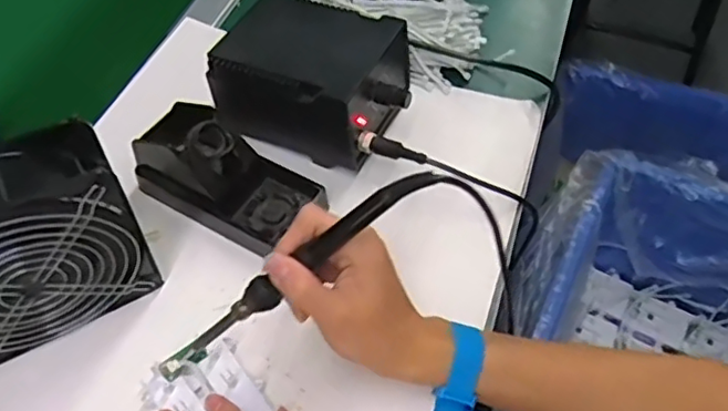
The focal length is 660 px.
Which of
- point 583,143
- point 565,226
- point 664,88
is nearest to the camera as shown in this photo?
point 565,226

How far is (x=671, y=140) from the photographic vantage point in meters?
1.25

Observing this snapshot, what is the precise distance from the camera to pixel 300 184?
1.817ft

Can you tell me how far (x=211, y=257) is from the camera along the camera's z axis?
1.746 ft

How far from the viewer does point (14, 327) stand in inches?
17.41

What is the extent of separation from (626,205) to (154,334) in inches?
22.17

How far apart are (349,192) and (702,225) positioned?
441mm

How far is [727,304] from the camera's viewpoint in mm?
828

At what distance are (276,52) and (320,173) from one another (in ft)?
0.37

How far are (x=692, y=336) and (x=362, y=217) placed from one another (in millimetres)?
659

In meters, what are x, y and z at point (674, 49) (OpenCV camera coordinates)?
(0.665, -0.334, 1.405)

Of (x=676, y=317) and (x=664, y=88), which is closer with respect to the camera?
(x=676, y=317)

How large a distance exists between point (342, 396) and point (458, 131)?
277 millimetres

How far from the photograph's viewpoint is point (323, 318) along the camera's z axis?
0.41 m

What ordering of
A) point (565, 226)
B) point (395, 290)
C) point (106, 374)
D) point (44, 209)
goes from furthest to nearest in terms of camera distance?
point (565, 226) → point (106, 374) → point (395, 290) → point (44, 209)

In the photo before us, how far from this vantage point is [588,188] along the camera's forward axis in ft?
2.52

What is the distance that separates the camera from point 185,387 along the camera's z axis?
1.492ft

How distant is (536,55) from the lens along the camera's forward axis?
2.144ft

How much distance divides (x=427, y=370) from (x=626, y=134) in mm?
1021

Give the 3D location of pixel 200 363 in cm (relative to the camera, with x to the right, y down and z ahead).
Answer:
(-11.3, 11.0, 46.4)

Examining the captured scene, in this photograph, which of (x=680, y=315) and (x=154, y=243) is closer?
(x=154, y=243)

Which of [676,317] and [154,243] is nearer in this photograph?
[154,243]

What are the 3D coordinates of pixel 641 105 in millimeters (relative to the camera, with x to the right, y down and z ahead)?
(518, -186, 1228)
